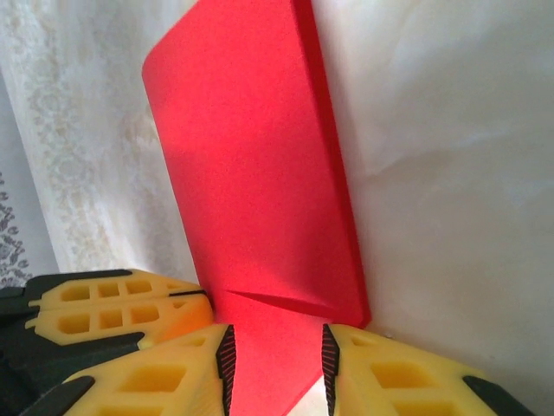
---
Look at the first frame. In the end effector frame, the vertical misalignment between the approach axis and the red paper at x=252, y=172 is 4cm up.
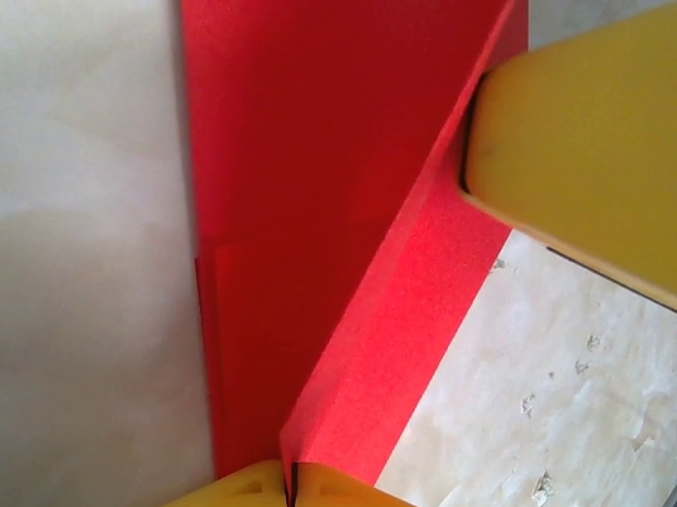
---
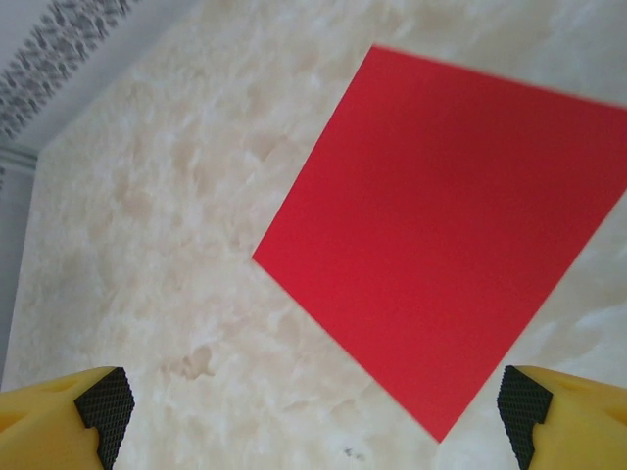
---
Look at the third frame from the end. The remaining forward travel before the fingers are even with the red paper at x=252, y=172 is 3cm.
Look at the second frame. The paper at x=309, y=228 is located 5cm from the end effector's fingertips.
